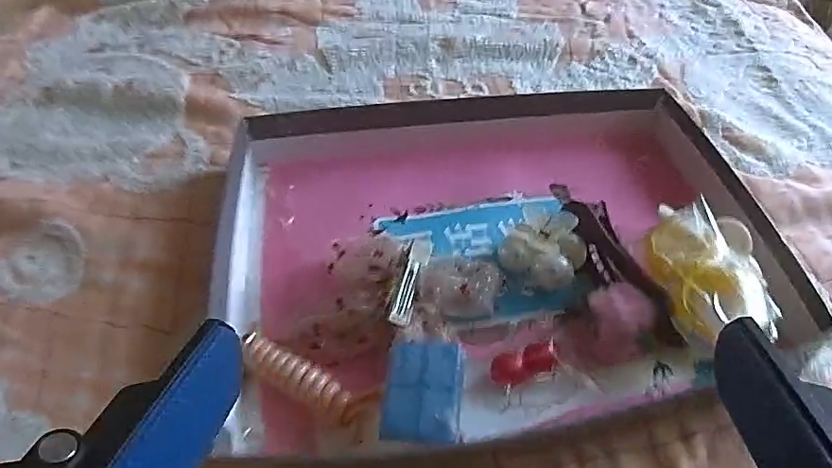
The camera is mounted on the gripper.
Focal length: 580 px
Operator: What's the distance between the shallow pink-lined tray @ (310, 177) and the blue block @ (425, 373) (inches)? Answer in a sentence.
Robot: Between the shallow pink-lined tray @ (310, 177) and the blue block @ (425, 373), the distance is 7.2 inches.
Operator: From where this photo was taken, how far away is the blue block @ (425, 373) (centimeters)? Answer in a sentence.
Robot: The camera is separated from the blue block @ (425, 373) by 22.3 centimeters.
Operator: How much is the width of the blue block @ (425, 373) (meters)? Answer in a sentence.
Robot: The breadth of the blue block @ (425, 373) is about 0.030 meters.
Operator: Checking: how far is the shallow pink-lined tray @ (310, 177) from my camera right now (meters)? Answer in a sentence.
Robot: The z-distance from the camera to the shallow pink-lined tray @ (310, 177) is 0.365 meters.
